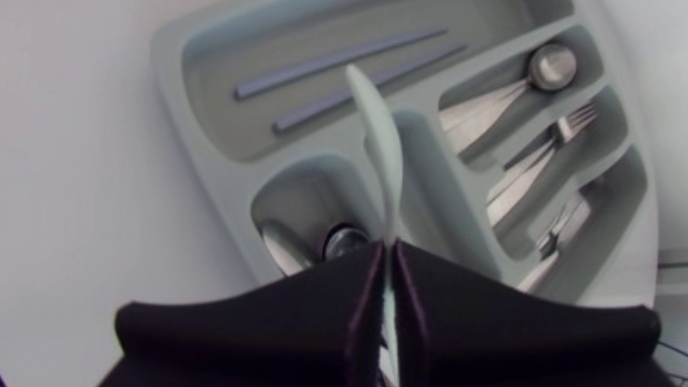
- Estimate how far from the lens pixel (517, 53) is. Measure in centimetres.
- 23.9cm
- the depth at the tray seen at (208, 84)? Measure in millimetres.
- 201mm
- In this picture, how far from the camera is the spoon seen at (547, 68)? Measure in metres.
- 0.307m
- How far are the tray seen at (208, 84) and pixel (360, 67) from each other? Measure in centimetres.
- 10.1cm
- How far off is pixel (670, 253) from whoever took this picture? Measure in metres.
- 0.430m
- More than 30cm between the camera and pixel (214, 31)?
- no
